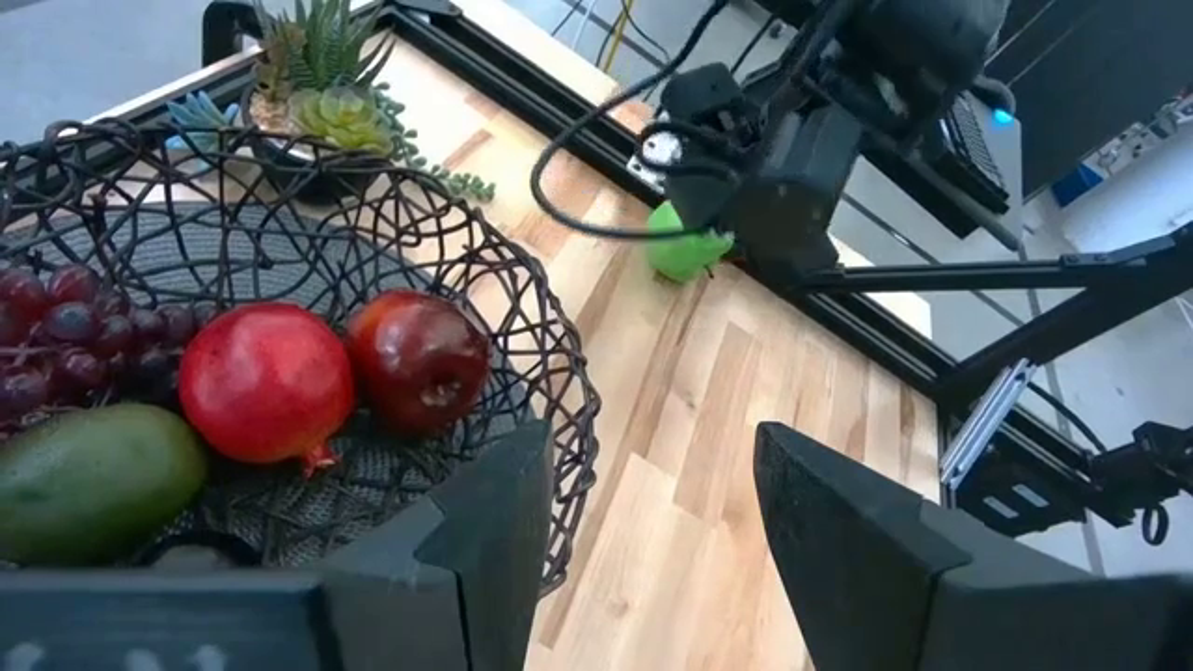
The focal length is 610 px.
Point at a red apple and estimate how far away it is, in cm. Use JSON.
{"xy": [420, 358], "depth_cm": 32.9}
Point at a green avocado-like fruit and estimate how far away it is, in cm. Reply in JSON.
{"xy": [94, 474], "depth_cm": 24.9}
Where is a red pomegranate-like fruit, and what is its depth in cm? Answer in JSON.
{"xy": [267, 381], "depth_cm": 28.8}
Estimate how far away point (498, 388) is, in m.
0.402
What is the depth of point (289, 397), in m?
0.293
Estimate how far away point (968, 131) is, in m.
1.099
